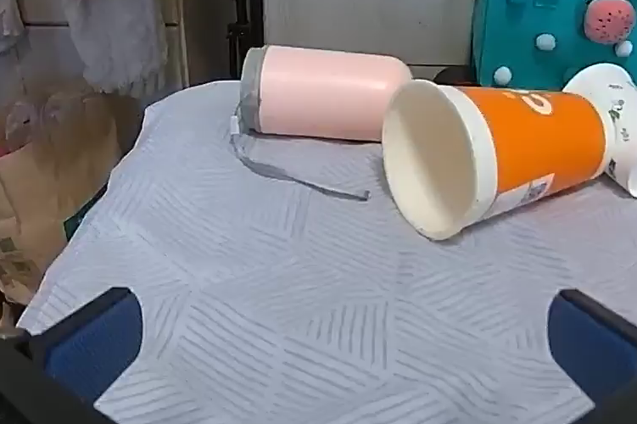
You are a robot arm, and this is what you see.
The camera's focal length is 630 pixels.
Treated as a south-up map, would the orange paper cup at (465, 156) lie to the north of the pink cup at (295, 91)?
yes
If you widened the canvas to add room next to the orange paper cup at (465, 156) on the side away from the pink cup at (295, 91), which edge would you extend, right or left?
right
